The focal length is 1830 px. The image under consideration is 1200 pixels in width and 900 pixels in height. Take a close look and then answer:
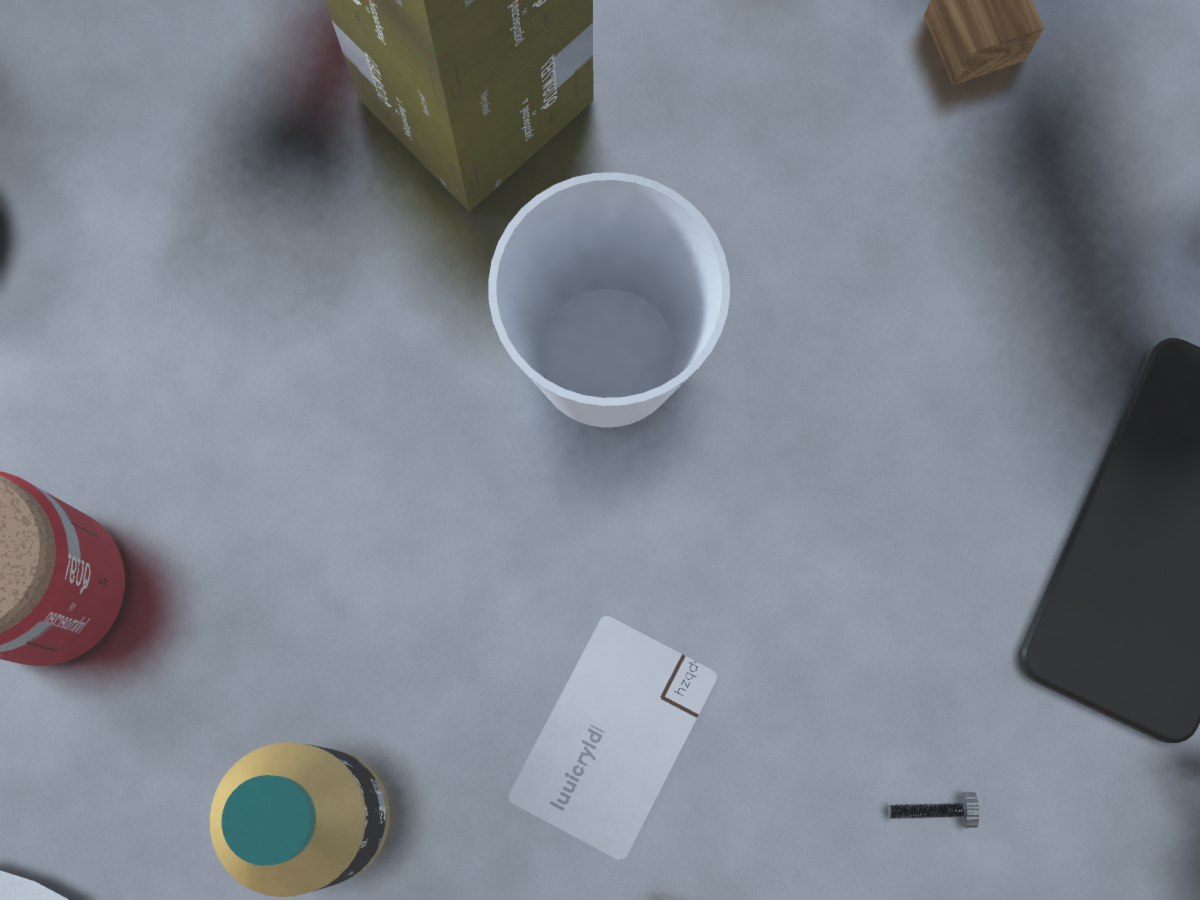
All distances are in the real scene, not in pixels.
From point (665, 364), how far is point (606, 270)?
1.88 inches

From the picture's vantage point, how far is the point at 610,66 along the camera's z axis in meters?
0.805

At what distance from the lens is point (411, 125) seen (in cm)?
75.1

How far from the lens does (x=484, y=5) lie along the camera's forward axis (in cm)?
62.3

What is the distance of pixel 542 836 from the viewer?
742 mm

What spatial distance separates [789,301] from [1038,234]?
0.112 m

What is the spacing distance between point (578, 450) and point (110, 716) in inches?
8.75

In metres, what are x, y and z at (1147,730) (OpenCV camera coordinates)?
(0.223, 0.114, 0.743)

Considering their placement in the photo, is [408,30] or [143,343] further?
[143,343]

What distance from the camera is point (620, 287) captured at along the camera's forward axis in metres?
0.779

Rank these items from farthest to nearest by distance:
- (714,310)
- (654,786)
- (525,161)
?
1. (525,161)
2. (654,786)
3. (714,310)

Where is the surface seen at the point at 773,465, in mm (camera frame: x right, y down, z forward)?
(73, 7, 771)

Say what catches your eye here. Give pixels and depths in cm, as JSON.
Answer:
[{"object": "bottle", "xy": [298, 818], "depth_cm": 61.6}, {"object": "bolt", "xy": [941, 810], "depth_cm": 73.5}]

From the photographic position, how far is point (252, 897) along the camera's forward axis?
0.738m

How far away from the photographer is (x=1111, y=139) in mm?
799

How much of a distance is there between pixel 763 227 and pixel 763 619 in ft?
0.557

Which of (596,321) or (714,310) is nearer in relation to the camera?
(714,310)

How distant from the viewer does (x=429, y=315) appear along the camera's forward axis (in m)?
0.784
